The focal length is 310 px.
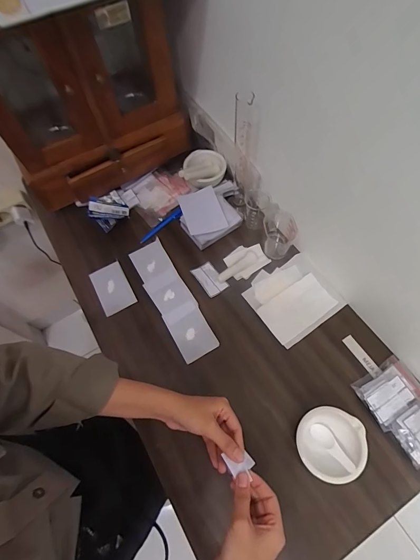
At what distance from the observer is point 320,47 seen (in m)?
0.483

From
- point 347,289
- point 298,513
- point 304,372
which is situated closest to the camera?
point 298,513

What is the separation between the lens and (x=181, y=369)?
0.581 metres

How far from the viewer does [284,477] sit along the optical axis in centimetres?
47.8

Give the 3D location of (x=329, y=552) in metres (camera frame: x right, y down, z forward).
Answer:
(0.166, 0.379, 0.435)

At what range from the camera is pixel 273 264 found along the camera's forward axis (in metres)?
0.658

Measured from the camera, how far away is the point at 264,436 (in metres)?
0.513

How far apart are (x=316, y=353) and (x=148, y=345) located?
314 mm

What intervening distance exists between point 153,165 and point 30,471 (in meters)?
0.647

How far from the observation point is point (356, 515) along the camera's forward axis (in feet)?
1.467

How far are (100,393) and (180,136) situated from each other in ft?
1.935

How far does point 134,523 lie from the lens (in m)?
0.621

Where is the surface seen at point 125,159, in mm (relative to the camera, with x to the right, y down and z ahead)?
(-191, -272, 706)

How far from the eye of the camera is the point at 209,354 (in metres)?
0.587

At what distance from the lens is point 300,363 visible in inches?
22.28

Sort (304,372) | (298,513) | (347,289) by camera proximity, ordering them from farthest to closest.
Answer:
(347,289)
(304,372)
(298,513)

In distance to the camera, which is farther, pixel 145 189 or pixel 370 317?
pixel 145 189

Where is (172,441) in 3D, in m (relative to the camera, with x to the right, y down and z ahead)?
(-0.062, 0.272, 0.526)

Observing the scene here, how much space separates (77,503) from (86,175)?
0.606 metres

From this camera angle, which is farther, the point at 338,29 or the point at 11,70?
the point at 11,70

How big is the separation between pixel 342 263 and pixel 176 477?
486 mm

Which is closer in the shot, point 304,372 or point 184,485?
point 184,485

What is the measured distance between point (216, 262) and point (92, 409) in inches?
14.84
